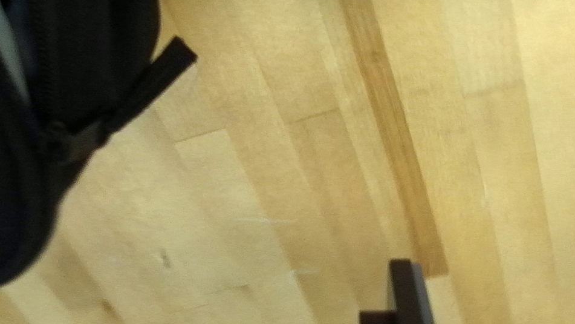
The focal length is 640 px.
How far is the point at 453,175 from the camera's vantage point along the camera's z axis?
0.317 m

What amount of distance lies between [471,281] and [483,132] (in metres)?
0.095

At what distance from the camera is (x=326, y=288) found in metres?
0.360

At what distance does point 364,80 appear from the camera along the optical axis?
0.297 m

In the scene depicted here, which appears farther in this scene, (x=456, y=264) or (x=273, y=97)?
(x=456, y=264)

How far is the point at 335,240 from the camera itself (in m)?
0.343

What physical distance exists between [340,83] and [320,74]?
10mm

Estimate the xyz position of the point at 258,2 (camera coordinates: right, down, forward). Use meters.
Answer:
(-0.012, -0.068, 0.285)

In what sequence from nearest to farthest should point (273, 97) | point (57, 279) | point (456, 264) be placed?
point (273, 97) → point (456, 264) → point (57, 279)

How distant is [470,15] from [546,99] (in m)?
0.056

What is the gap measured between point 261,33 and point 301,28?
1.8 centimetres

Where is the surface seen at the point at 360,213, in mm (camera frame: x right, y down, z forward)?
(39, 28, 332)

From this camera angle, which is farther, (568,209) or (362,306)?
(362,306)

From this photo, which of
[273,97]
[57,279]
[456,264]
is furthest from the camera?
[57,279]

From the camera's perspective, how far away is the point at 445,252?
0.340 m

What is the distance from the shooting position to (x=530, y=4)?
0.273m

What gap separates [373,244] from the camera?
1.123 ft

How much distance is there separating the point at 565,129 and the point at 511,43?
5.3 centimetres

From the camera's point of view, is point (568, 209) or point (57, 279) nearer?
point (568, 209)

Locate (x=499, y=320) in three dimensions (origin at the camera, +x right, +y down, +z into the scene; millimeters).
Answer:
(128, 95, 362)

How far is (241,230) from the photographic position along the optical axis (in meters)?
0.345

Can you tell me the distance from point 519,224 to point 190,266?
185mm

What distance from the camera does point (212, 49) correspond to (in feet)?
0.974
